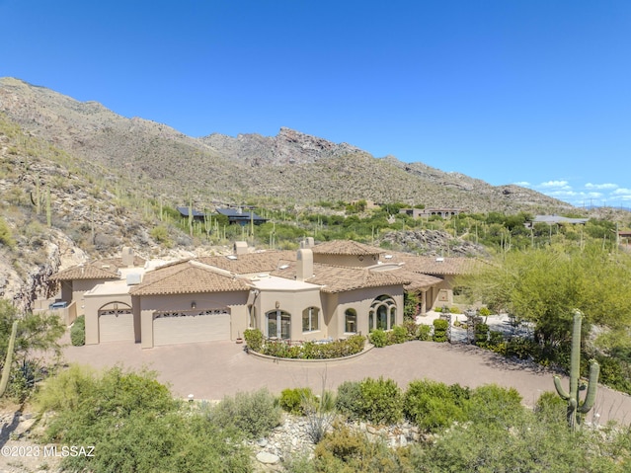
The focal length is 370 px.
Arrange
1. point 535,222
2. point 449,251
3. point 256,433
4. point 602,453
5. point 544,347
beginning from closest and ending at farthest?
point 602,453 < point 256,433 < point 544,347 < point 449,251 < point 535,222

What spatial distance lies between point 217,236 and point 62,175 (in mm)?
19950

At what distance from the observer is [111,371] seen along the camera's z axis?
12.3m

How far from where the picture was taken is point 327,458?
10.6 metres

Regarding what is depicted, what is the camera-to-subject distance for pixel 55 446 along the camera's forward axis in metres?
11.0

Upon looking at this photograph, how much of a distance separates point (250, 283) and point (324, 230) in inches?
1856

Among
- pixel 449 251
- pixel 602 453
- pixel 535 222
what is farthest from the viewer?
pixel 535 222

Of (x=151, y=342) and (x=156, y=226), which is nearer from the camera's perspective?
(x=151, y=342)

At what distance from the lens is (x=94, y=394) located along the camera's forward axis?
11500mm

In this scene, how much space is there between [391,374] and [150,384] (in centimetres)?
1018

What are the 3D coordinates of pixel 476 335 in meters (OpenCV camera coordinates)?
(9.14, 5.62, 21.17)

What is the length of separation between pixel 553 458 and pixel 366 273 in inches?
627

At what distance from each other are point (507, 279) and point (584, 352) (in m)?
5.05

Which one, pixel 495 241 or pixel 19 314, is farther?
pixel 495 241

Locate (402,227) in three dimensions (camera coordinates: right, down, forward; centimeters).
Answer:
(1625, -163, 6973)

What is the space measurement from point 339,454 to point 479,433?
13.3 ft

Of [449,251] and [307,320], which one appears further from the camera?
[449,251]

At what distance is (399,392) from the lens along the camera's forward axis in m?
13.9

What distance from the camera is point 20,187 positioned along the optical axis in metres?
38.1

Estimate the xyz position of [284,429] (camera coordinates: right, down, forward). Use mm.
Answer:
(-1063, 6699, 12967)

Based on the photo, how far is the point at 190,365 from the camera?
1777cm

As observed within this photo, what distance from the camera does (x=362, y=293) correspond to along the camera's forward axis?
863 inches

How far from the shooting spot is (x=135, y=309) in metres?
21.5
